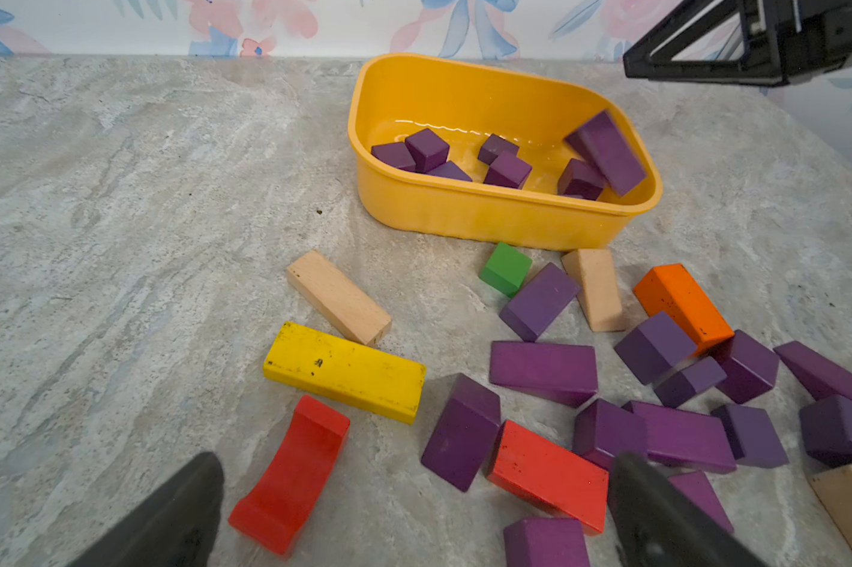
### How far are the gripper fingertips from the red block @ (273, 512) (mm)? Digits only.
122

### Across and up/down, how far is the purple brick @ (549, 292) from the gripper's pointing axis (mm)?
94 to the right, 77 down

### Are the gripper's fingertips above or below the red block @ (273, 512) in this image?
above

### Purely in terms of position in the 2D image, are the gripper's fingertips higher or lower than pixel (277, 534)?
higher

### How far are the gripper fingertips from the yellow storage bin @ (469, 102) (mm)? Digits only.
348

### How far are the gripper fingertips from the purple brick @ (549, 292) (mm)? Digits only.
217

